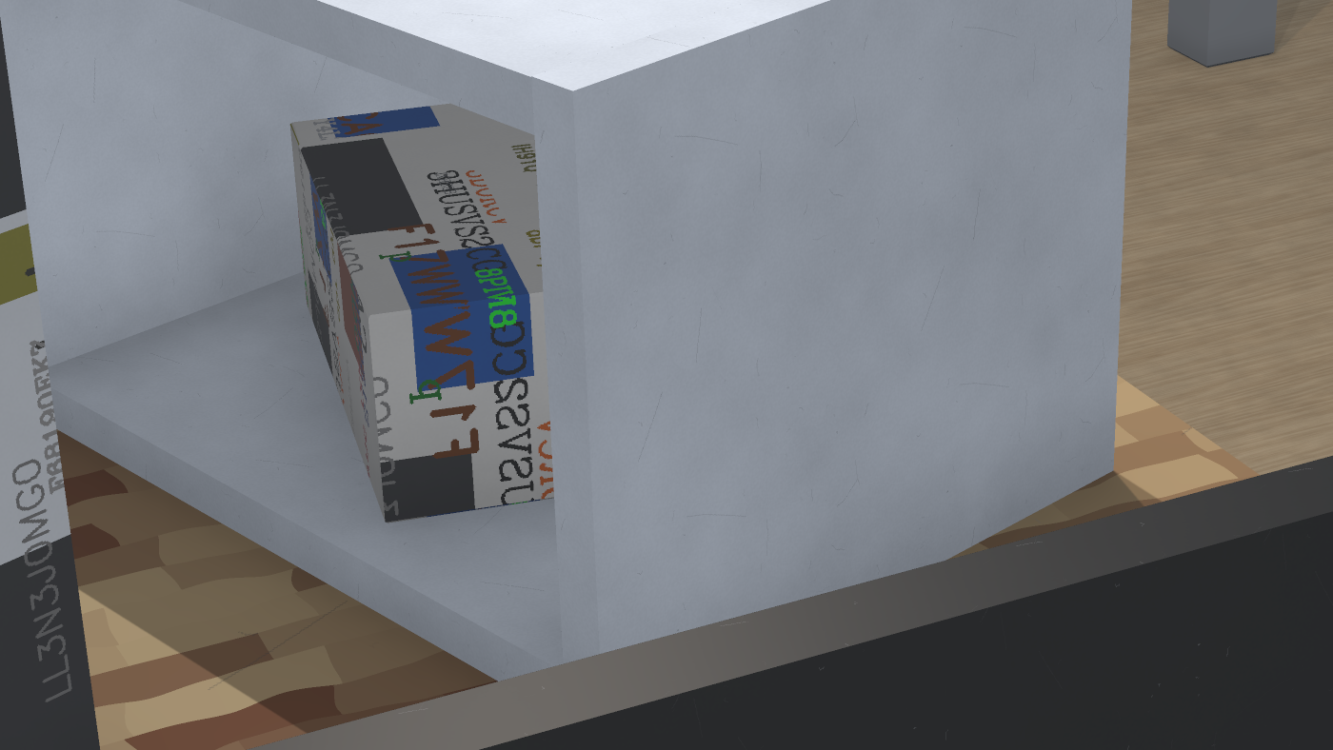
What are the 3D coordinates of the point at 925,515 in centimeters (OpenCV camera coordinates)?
(7.2, 3.9, 82.1)

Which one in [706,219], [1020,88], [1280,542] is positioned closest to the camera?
[1280,542]

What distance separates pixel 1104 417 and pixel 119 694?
29.3 centimetres

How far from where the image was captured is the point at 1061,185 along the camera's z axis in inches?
32.20

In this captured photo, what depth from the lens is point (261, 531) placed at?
2.792ft

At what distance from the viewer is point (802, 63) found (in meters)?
0.729

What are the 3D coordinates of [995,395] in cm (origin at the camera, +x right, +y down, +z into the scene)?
(9.1, 0.6, 82.6)

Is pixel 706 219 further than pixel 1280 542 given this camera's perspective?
Yes

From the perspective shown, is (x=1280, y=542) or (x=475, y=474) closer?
(x=1280, y=542)

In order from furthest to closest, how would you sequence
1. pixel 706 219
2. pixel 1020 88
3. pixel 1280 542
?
pixel 1020 88, pixel 706 219, pixel 1280 542

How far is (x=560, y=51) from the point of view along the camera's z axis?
70.3 cm

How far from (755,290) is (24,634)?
0.645ft

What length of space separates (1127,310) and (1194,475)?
2.098 metres

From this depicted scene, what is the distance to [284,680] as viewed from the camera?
0.788m

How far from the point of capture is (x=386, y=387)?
815 mm

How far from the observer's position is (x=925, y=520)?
2.696 feet

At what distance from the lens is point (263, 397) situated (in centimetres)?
90.8

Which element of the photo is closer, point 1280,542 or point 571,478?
point 1280,542

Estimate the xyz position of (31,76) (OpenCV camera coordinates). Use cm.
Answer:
(-19.1, -9.0, 89.5)

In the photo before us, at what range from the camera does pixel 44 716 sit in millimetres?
706

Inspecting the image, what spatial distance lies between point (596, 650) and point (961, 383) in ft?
0.451

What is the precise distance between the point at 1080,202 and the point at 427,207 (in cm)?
19.1

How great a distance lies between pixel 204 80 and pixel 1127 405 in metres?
0.307
